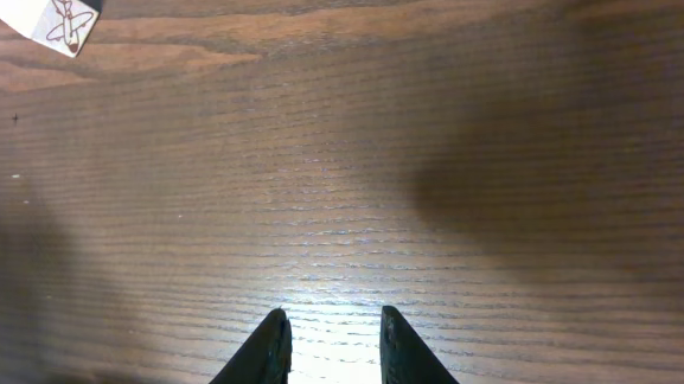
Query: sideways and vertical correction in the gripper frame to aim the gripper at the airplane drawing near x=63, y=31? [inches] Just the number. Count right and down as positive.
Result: (-5.7, -2.7)
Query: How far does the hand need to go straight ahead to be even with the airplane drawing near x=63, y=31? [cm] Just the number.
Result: 15.3
